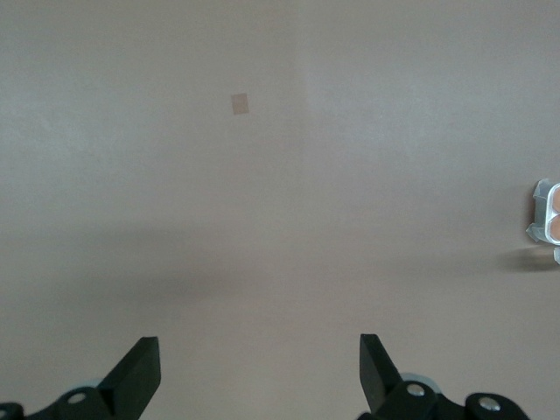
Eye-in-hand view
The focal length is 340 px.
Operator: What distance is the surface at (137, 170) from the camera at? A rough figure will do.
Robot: 52 centimetres.
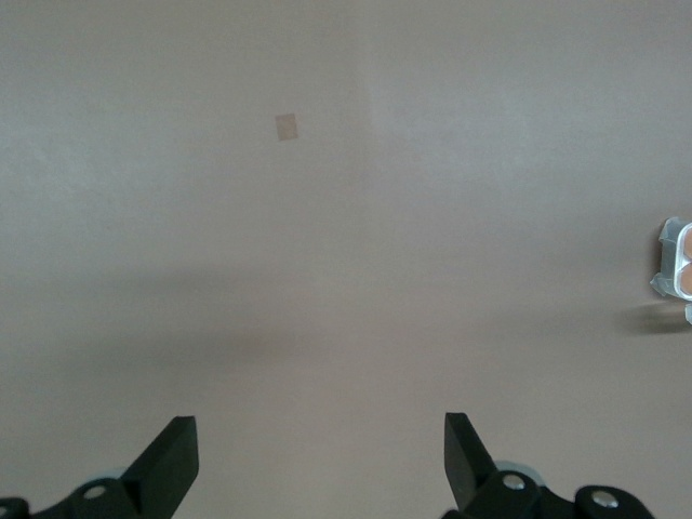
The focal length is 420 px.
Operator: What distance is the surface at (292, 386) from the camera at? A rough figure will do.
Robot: 55 centimetres.
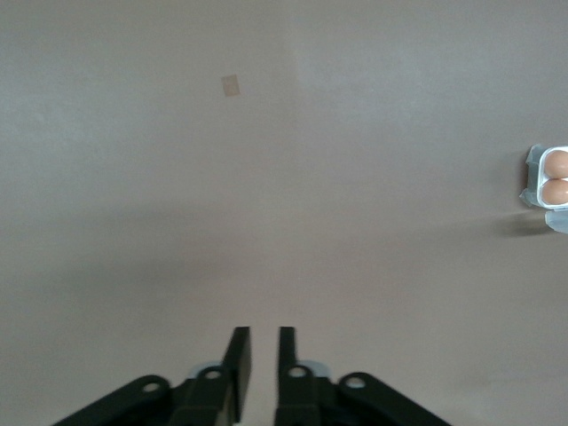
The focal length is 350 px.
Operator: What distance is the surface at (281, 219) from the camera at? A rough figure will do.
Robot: 57 centimetres.
